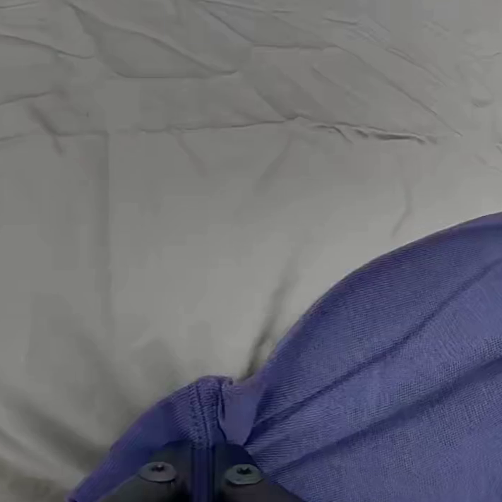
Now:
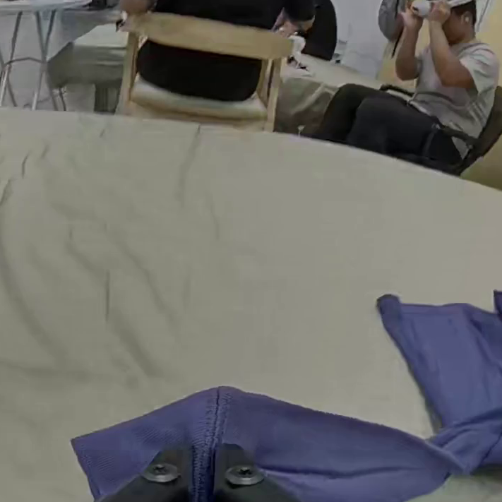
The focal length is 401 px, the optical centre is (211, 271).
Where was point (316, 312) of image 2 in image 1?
[238, 2]
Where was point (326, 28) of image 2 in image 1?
out of view
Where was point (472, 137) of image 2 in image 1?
out of view
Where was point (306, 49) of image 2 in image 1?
out of view
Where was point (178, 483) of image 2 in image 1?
on the gripper
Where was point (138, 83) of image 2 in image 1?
out of view
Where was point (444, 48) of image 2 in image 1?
out of view
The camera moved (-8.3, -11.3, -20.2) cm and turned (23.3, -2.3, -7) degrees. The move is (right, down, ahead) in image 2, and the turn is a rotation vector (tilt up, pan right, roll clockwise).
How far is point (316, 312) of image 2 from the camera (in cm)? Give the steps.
Match in image 1: (238, 2)
Lens distortion: too large to triangulate
Depth ≈ 45.7 cm
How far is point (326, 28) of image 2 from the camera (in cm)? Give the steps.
Match in image 1: out of view, so can't triangulate
Depth ≈ 265.8 cm
